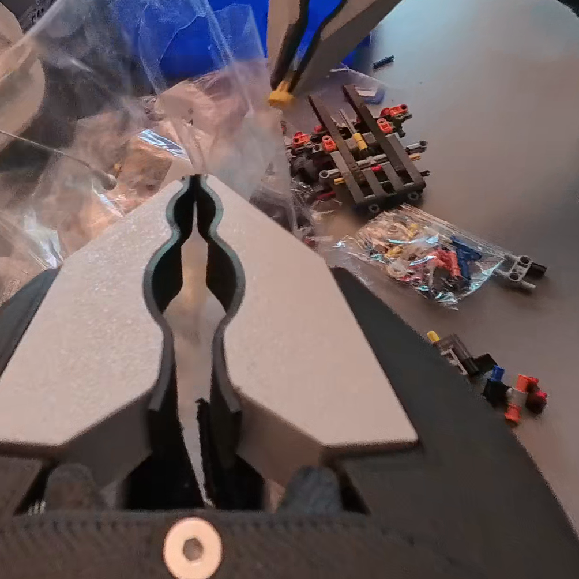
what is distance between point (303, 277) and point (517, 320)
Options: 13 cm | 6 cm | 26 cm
26 cm
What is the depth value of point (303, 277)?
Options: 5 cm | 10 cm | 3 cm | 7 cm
10 cm
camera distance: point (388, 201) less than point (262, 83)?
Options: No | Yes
No
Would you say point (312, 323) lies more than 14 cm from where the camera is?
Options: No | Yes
No
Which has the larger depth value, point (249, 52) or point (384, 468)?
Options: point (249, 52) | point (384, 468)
point (249, 52)
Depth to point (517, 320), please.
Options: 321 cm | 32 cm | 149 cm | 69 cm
32 cm
